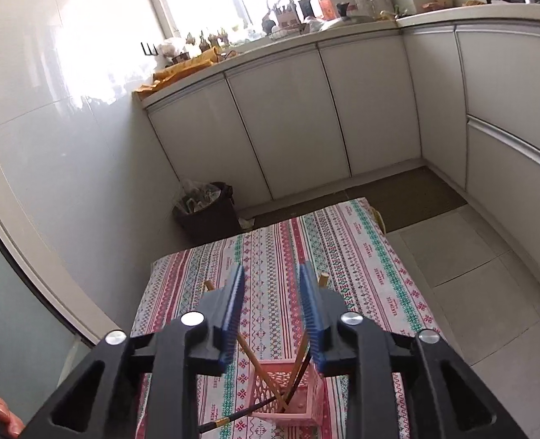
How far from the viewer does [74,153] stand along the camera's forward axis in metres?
0.557

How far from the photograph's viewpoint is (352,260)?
491 mm

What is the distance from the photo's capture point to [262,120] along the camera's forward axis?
1043 mm

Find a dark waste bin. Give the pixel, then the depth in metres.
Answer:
(206, 211), 0.984 metres

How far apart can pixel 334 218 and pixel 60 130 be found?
0.786m

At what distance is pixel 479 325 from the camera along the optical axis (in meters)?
0.497

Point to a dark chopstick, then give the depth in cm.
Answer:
(231, 419), 20.0 cm

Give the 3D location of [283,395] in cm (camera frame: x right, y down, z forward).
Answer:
(1.6, 22.5, 27.3)

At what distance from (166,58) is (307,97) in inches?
40.27

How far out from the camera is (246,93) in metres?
0.974

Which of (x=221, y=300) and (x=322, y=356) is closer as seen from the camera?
(x=322, y=356)

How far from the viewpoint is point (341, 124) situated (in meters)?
1.050

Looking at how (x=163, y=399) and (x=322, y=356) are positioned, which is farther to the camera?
(x=322, y=356)

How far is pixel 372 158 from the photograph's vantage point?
1145 millimetres

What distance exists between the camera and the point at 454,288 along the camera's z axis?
62.9 cm

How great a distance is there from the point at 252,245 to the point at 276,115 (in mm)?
645

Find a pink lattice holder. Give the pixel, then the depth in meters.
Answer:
[298, 398], 0.299 meters

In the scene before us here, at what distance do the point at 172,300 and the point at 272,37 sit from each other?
1.395 metres

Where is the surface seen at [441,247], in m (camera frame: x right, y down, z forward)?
(0.615, 0.107, 0.775)

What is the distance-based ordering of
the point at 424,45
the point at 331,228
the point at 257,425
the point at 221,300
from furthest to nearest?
1. the point at 424,45
2. the point at 331,228
3. the point at 257,425
4. the point at 221,300

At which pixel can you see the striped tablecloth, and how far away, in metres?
(277, 248), 0.596 metres
